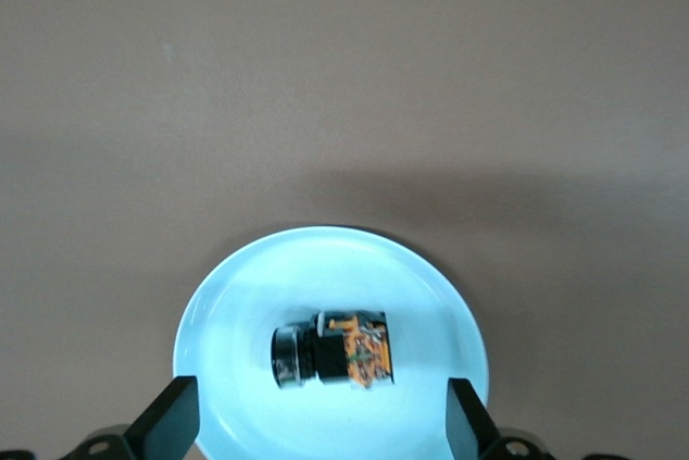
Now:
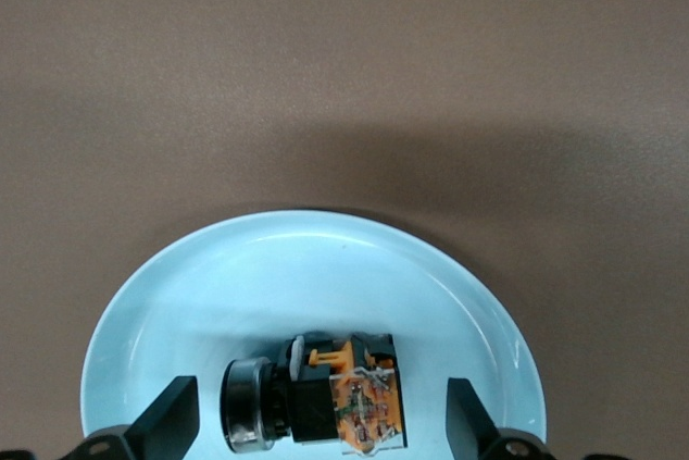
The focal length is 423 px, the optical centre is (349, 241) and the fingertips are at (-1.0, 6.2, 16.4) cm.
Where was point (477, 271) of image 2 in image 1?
[443, 270]
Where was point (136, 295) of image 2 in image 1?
[215, 282]
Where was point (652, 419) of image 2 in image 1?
[569, 375]
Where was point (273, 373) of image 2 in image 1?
[305, 335]
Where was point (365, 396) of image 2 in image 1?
[366, 348]
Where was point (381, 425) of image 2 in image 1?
[377, 368]
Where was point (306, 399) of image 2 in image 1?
[327, 350]
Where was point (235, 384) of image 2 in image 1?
[280, 341]
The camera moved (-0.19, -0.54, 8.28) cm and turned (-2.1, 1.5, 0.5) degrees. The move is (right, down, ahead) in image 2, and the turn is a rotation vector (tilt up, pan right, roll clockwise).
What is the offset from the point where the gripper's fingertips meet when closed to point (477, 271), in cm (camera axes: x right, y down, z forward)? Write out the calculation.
Same point in image 1: (443, 270)
Lens distortion: small
Corrected for the turn = (443, 270) rotated by (2.1, -1.5, -0.5) degrees = (431, 254)
Shift in x = 431 − 477 = -46 px
Pixels from centre = 431 − 349 = 82 px
Depth = (focal length × move right − pixels from centre × move ahead) / shift = (423 × (-0.19) − 82 × 8.28) / (-46) = (-80.37 − 678.96) / (-46) = -759.33 / (-46) = 16.5 cm
Right of the camera = (x − centre x) × depth / focal length = (477 − 349) × 16.5 / 423 = 5.0 cm
Down from the camera = (y − centre y) × depth / focal length = (271 − 241) × 16.5 / 423 = 1.2 cm
Offset = (right, down, depth) − fingertips = (5.0, 1.2, 16.5) − (-1.0, 6.2, 16.4) = (6.0, -5.0, 0.1) cm
Between the fingers? no
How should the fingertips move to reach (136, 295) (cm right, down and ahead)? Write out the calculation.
Same point in image 1: (215, 282)
Lens distortion: small
Corrected for the turn = (215, 282) rotated by (2.1, -1.5, -0.5) degrees = (203, 268)
Shift in x = 203 − 136 = 67 px
Pixels from centre = 203 − 349 = -146 px
Depth = (focal length × move right − pixels from centre × move ahead) / shift = (423 × (-0.19) − (-146) × 8.28) / 67 = (-80.37 − (-1208.88)) / 67 = 1128.51 / 67 = 16.8 cm
Right of the camera = (x − centre x) × depth / focal length = (136 − 349) × 16.8 / 423 = -8.5 cm
Down from the camera = (y − centre y) × depth / focal length = (295 − 241) × 16.8 / 423 = 2.1 cm
Offset = (right, down, depth) − fingertips = (-8.5, 2.1, 16.8) − (-1.0, 6.2, 16.4) = (-7.5, -4.1, 0.4) cm
Between the fingers? no
